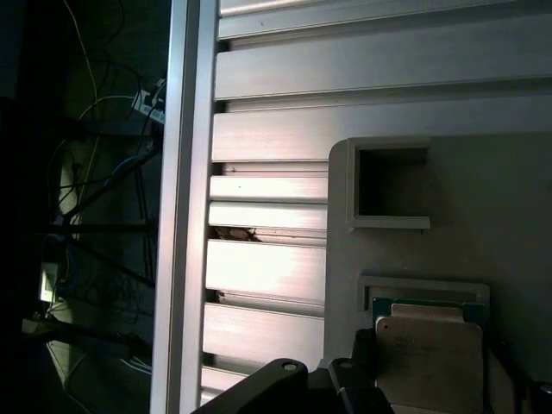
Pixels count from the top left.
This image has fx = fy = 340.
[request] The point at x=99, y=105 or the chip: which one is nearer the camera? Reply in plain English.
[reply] Between the point at x=99, y=105 and the chip, the one more in the foreground is the chip.
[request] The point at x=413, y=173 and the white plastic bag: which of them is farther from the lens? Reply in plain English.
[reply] I can't find the white plastic bag in this picture.
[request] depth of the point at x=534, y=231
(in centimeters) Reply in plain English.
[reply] The distance between the lens and the point at x=534, y=231 is 16.8 centimeters.
